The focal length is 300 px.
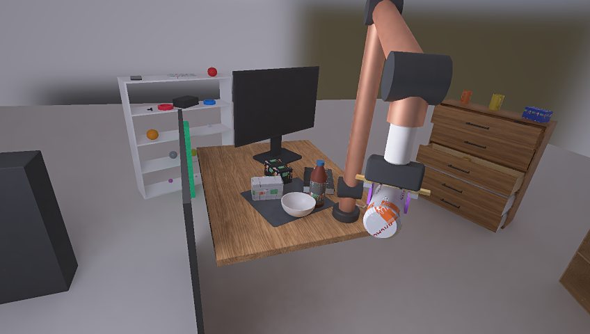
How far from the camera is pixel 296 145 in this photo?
1736 millimetres

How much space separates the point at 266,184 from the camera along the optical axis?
1135mm

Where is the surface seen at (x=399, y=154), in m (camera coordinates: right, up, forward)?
(0.171, 0.021, 0.486)

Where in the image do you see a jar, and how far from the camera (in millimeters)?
[385, 212], 479 millimeters

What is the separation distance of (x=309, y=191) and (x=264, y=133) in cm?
43.2

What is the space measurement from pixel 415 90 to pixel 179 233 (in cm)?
192.9

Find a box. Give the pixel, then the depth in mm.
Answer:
(278,170), 1260 mm

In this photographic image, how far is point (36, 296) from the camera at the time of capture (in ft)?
4.883

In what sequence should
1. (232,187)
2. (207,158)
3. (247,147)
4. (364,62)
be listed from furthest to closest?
(247,147) → (207,158) → (232,187) → (364,62)

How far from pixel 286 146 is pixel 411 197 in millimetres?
1234

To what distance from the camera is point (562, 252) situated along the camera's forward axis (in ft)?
6.857

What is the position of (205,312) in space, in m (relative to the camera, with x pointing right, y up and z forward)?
(-0.447, -0.725, 1.481)

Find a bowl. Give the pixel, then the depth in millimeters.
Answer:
(298, 204), 1134 millimeters

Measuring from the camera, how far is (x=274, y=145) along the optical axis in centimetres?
150.6

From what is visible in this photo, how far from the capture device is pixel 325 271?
1778mm

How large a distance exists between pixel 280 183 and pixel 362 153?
0.355 metres

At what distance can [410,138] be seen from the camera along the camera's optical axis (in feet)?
1.563

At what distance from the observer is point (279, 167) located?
1.285m

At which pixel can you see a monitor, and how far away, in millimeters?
(273, 107), 1399 millimeters

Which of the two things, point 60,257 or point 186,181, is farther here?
point 60,257

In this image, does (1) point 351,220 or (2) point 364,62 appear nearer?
(2) point 364,62
